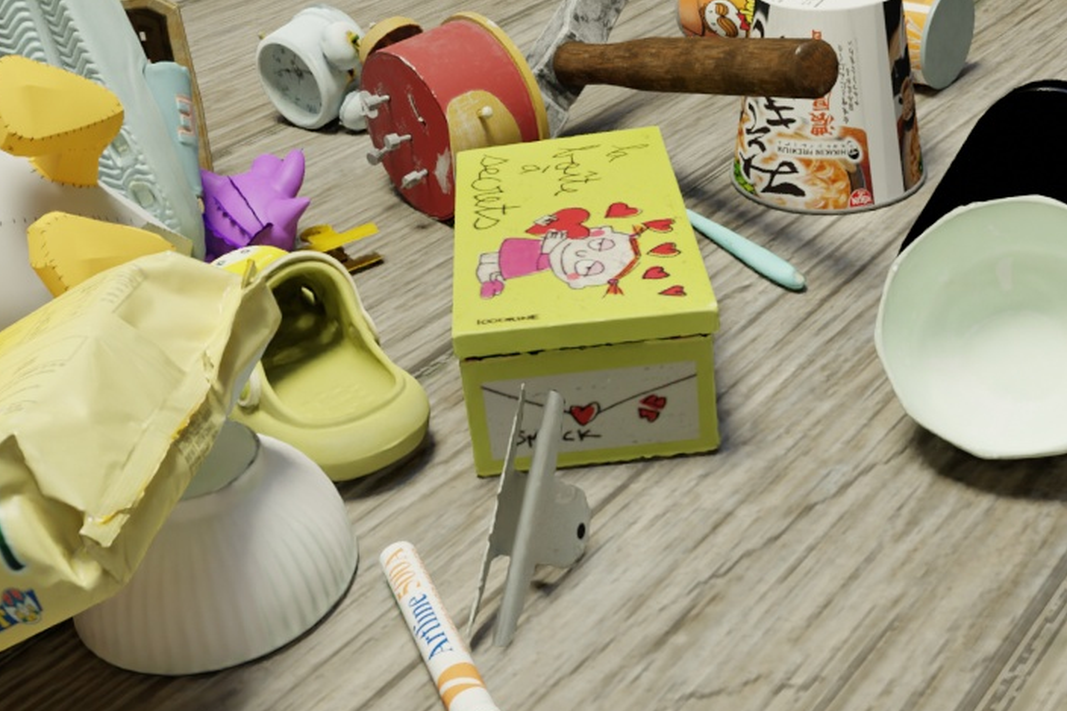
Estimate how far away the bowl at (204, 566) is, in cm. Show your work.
Endpoints: (298, 450), (129, 671)
Physical span ~ 11.4 cm
Apparent span = sqrt((298 - 129)**2 + (671 - 450)**2) = 278 px
Focal length ~ 1390 px
Depth = focal length * physical span / apparent span = 1390 * 11.4 / 278 = 57.0 cm
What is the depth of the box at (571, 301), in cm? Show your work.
Endpoints: (586, 134), (586, 464)
Physical span ~ 16.9 cm
Apparent span = 464 - 134 = 330 px
Depth = focal length * physical span / apparent span = 1390 * 16.9 / 330 = 71.2 cm
